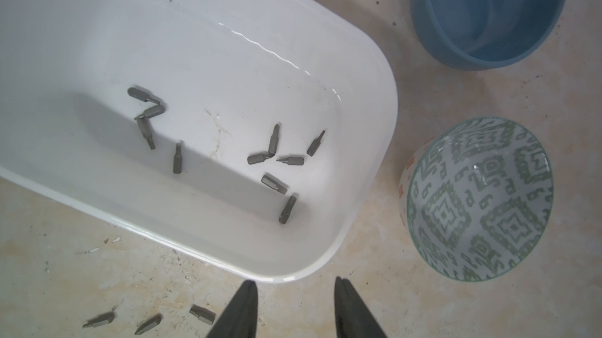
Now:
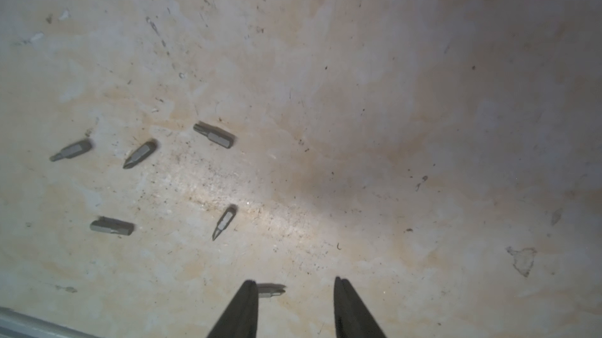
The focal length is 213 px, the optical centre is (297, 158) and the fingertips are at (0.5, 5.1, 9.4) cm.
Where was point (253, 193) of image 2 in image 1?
out of view
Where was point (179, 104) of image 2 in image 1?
[181, 293]
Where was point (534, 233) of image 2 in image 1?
out of view
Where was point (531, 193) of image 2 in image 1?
out of view
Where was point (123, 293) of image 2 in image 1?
out of view
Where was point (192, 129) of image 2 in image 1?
[188, 310]
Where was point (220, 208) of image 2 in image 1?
out of view
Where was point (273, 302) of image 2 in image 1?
out of view
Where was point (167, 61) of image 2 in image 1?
[178, 269]
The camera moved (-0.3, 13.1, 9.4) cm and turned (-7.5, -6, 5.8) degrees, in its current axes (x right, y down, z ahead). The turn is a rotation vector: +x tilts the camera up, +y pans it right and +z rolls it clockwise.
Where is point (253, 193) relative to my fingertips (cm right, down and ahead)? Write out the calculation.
Match in image 1: out of view, so can't triangulate
Estimated depth ≈ 14.3 cm
Right of the camera ≈ -2.9 cm
Down from the camera ≈ 2.2 cm
Offset = (right, down, depth) − fingertips = (-2.9, 2.2, 14.3) − (0.5, 5.1, 9.4) = (-3.4, -2.9, 4.9) cm
Between the fingers? no
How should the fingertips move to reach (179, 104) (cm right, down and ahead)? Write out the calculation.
Match in image 1: (181, 293)
Lens distortion: small, but non-square pixels can throw off triangulation
Estimated depth ≈ 13.1 cm
Right of the camera ≈ -7.3 cm
Down from the camera ≈ -3.1 cm
Offset = (right, down, depth) − fingertips = (-7.3, -3.1, 13.1) − (0.5, 5.1, 9.4) = (-7.8, -8.2, 3.7) cm
Between the fingers? no
